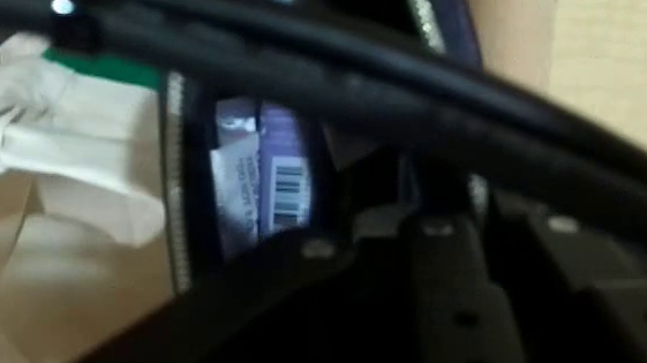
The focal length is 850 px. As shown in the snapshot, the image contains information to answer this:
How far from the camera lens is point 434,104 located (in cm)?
10.6

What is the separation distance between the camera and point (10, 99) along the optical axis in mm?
366

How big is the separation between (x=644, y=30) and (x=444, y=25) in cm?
15.8

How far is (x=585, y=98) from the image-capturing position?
0.284 m

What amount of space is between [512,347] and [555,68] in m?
0.199

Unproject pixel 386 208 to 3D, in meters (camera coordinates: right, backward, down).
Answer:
(0.011, -0.152, 0.005)

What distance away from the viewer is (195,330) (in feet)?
0.342

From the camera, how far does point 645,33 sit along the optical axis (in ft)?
0.912

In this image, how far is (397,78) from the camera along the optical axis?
105 mm

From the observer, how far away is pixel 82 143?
1.165 ft

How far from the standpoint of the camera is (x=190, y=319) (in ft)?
0.348

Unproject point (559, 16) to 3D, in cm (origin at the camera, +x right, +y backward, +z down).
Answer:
(7.7, -27.3, -5.4)

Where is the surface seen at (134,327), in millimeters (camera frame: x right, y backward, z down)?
(-23, -105, 18)

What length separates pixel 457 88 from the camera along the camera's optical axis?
10.5cm
